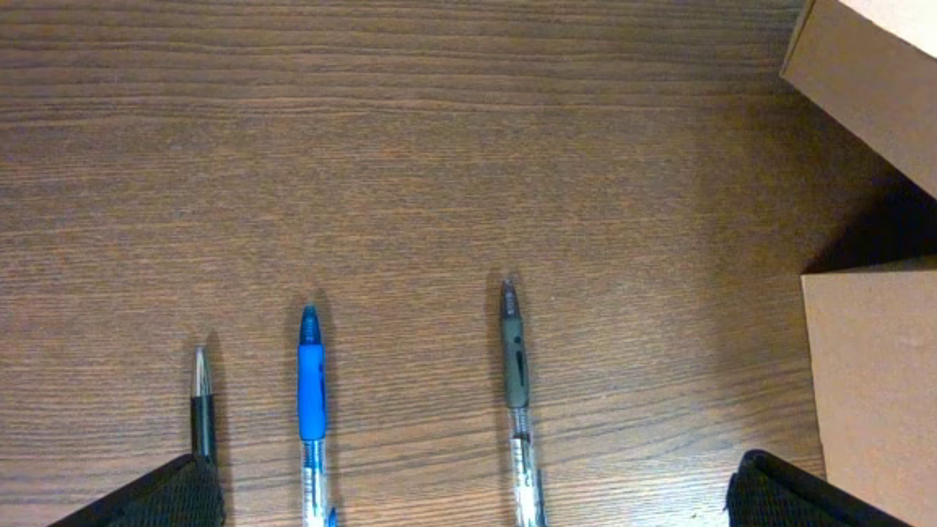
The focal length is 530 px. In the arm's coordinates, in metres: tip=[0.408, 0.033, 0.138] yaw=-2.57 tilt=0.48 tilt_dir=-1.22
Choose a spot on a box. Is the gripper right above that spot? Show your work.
Box: pixel (892, 59)
Where the gripper would land: (443, 371)
Offset right in the picture ≈ 0.171 m
Offset up in the picture ≈ 0.129 m
Picture right, in the arm's axes = (cos(yaw), sin(yaw)) = (cos(-2.57), sin(-2.57)) = (-0.841, -0.541)
Picture up, in the arm's axes = (-sin(yaw), cos(yaw)) = (0.541, -0.841)
Move = offset right · picture right + offset up · picture up = 0.171 · (-0.841, -0.541) + 0.129 · (0.541, -0.841) = (-0.074, -0.201) m
Target = tip + move = (0.408, 0.033) + (-0.074, -0.201) = (0.334, -0.168) m
Distance to move = √((-0.074)² + (-0.201)²) = 0.214 m
Lined up (within 0.02 m)? 0.214 ≥ 0.02, so no
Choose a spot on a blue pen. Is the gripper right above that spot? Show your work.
Blue pen: pixel (321, 514)
Where the gripper would land: (443, 371)
Offset right in the picture ≈ -0.053 m
Offset up in the picture ≈ -0.062 m
Picture right, in the arm's axes = (cos(yaw), sin(yaw)) = (cos(-2.57), sin(-2.57)) = (-0.841, -0.541)
Picture up, in the arm's axes = (-sin(yaw), cos(yaw)) = (0.541, -0.841)
Move = offset right · picture right + offset up · picture up = -0.053 · (-0.841, -0.541) + (-0.062) · (0.541, -0.841) = (0.011, 0.081) m
Target = tip + move = (0.408, 0.033) + (0.011, 0.081) = (0.419, 0.114) m
Distance to move = √(0.011² + 0.081²) = 0.082 m
Lined up (within 0.02 m)? 0.082 ≥ 0.02, so no
